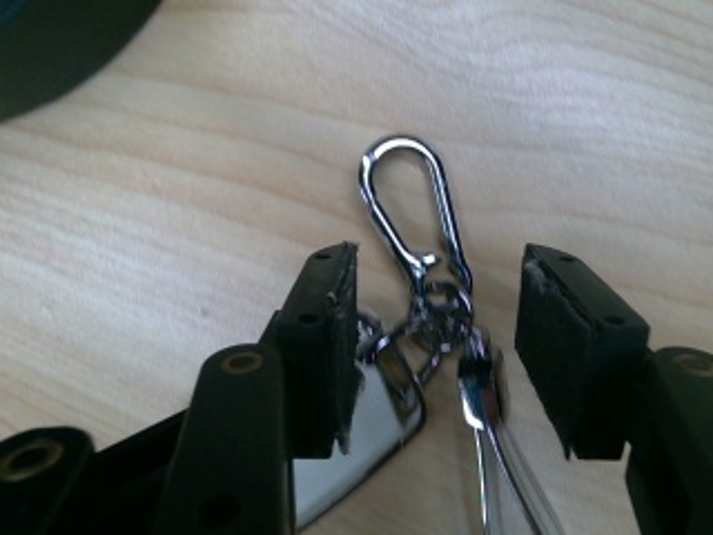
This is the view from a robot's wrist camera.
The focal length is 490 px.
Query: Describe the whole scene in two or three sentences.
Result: A shiny keychain with a carabiner clip and a pale, metal-edged piece lies on a light wood-grain surface. Black gripper jaws reach in from the bottom on either side of it. Part of a dark, rounded object shows in the top left corner.
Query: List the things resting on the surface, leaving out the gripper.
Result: Keychain with carabiner clip, dark round object
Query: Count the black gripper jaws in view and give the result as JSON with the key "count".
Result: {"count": 2}
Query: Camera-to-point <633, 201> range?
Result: 11.9cm
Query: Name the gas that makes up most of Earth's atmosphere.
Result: Nitrogen
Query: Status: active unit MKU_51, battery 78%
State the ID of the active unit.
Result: The active unit is MKU_51.
